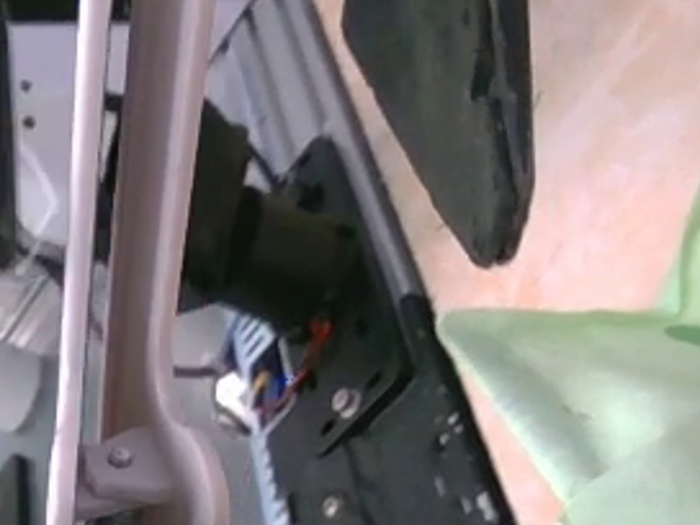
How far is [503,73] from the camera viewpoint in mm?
145

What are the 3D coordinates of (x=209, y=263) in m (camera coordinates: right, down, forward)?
(-0.070, 0.001, 0.548)

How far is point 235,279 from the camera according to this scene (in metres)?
0.561

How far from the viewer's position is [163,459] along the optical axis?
0.453 ft

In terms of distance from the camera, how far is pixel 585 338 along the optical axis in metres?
0.336

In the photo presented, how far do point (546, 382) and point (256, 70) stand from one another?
507mm

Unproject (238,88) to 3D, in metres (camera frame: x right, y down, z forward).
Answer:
(-0.081, -0.120, 0.796)

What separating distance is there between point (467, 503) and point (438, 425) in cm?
4.3

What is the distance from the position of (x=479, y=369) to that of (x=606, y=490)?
73 mm

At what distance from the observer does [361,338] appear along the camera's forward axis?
549mm

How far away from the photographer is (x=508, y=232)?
0.477 ft

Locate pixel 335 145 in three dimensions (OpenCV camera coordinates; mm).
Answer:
(-10, -65, 653)

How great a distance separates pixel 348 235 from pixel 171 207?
1.503 feet

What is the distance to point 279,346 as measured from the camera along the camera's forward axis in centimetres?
60.6

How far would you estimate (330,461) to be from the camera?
535mm

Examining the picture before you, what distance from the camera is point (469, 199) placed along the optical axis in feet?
0.494

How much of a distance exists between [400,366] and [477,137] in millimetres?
373

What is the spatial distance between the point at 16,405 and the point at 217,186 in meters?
0.425
